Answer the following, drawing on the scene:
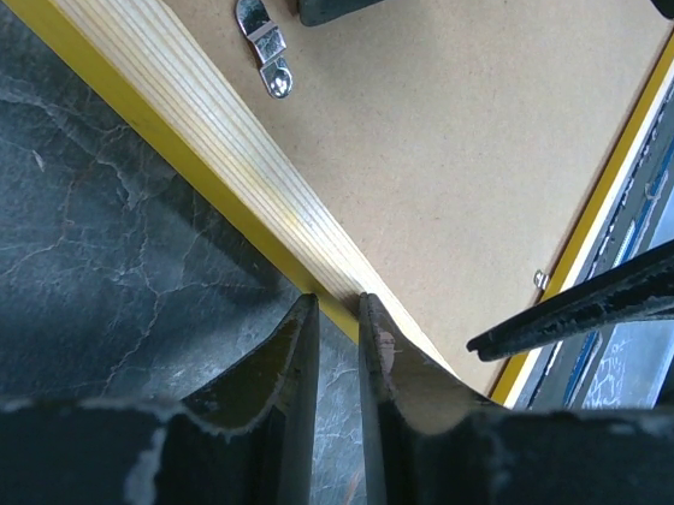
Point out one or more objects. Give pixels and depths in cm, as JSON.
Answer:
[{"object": "table", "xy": [5, 214], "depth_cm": 9.5}]

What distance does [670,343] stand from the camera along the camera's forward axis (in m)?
0.737

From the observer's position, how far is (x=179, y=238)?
123 millimetres

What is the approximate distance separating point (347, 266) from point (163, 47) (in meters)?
0.073

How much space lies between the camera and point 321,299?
147 millimetres

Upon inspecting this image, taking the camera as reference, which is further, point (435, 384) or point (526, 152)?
point (526, 152)

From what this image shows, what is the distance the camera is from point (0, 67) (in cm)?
8.8

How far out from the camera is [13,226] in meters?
0.097

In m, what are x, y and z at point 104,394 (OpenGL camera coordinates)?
(-0.053, -0.033, -0.120)

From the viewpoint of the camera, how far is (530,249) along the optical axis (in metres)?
0.249

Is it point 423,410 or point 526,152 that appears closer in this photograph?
point 423,410

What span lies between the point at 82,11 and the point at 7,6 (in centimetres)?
1.8

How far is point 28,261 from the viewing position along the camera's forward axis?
3.94 inches

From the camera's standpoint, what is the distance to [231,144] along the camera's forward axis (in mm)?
104

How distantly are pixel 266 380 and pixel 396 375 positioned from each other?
0.071 ft

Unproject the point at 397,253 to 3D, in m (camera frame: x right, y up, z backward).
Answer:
(0.020, 0.000, -0.171)

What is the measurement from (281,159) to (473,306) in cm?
13.6

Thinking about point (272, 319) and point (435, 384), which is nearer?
point (435, 384)
